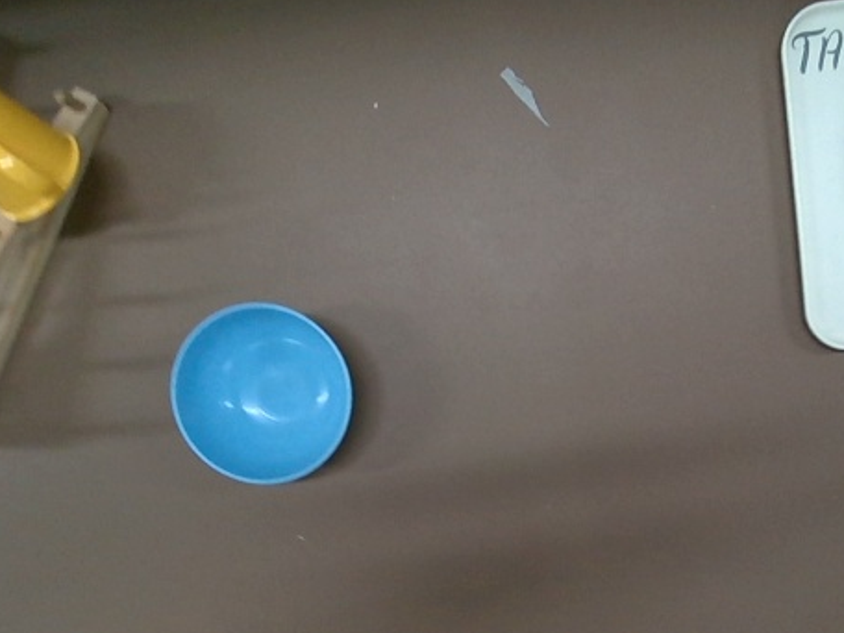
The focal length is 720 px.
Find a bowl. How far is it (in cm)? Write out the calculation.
Pixel: (260, 376)
Edge pixels: (195, 328), (326, 458)
Size in pixels = √((326 − 195)² + (458 − 328)²) = 185 px
True size ≈ 13.5 cm
Distance = focal length × true size / size in pixels = 720 × 13.5 / 185 = 52.5 cm
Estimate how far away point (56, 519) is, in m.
0.59
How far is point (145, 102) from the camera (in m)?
0.56
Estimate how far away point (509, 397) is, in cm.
57.4
